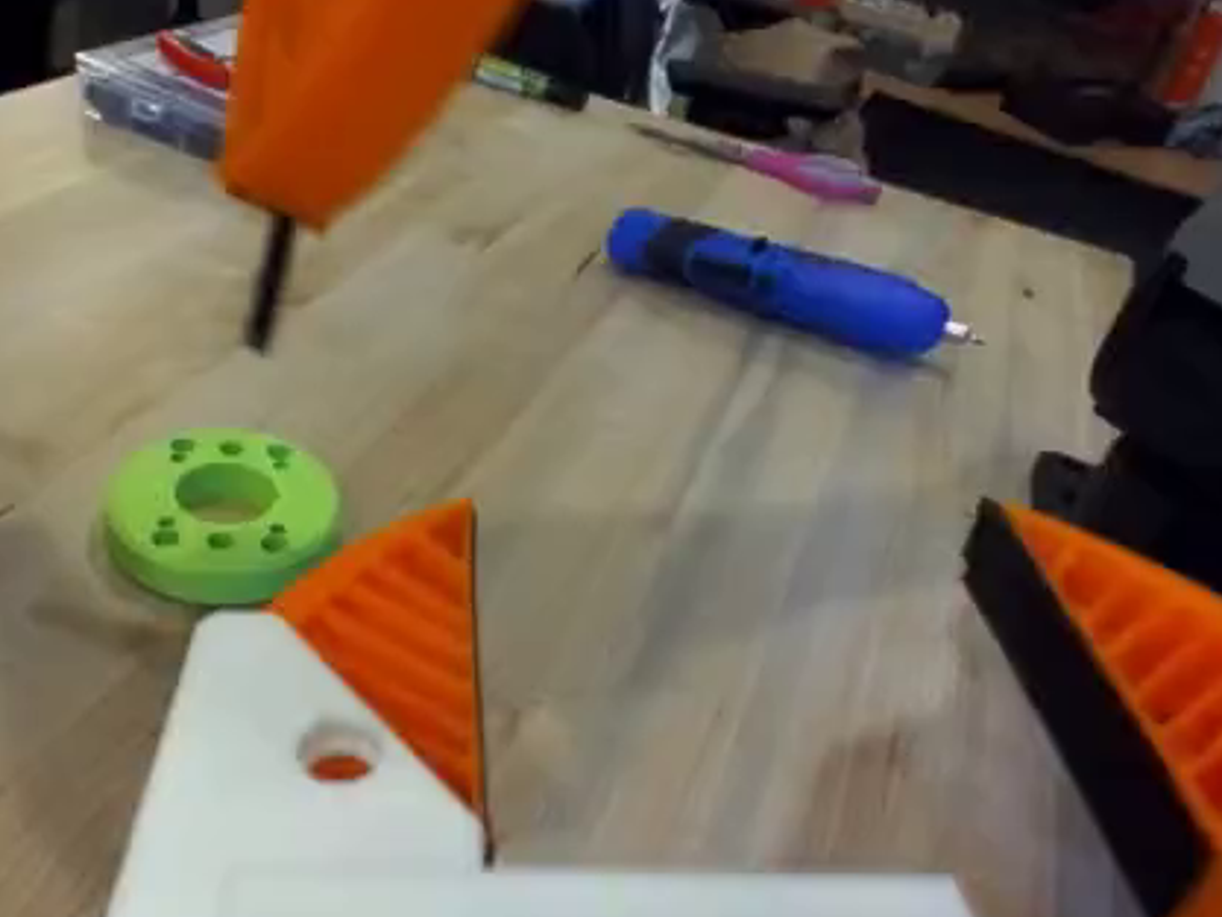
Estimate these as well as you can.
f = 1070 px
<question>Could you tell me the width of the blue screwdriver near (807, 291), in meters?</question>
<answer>0.04 m</answer>
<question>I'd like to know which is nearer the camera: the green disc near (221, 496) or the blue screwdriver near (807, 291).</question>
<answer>The green disc</answer>
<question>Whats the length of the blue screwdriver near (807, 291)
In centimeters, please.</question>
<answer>24 cm</answer>
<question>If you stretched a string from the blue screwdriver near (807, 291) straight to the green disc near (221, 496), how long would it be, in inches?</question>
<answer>15 in</answer>
